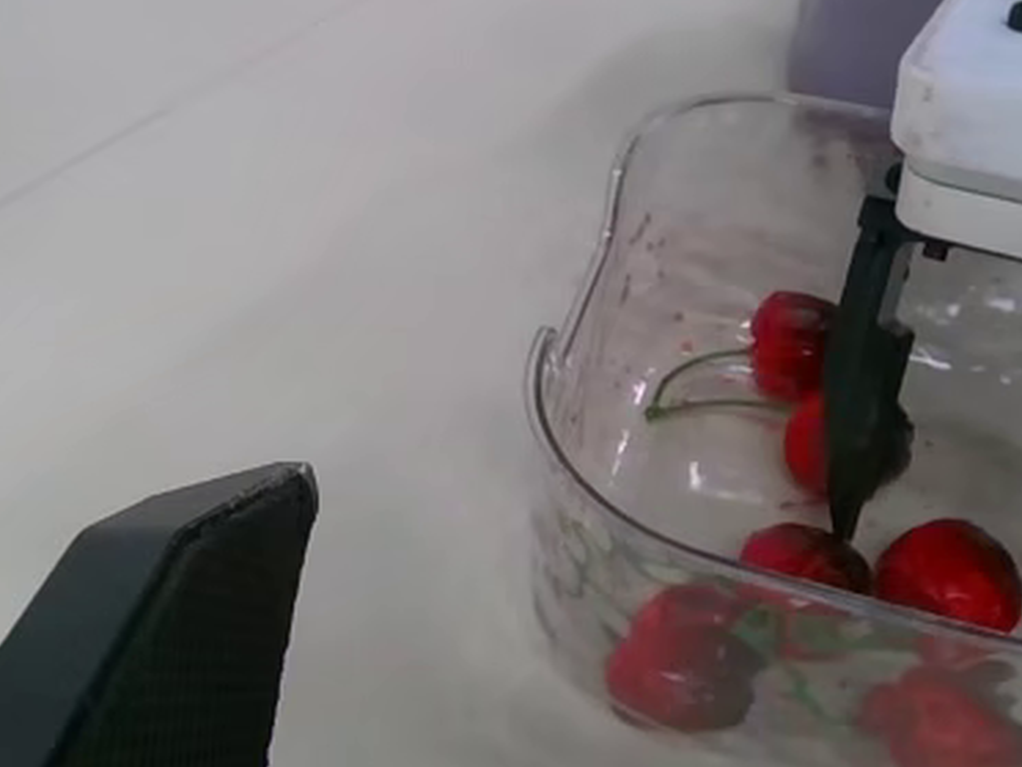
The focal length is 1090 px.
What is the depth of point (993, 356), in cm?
32.3
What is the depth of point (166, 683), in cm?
6.8
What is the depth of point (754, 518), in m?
0.270
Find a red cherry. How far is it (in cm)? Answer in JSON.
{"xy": [682, 672], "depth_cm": 21.1}
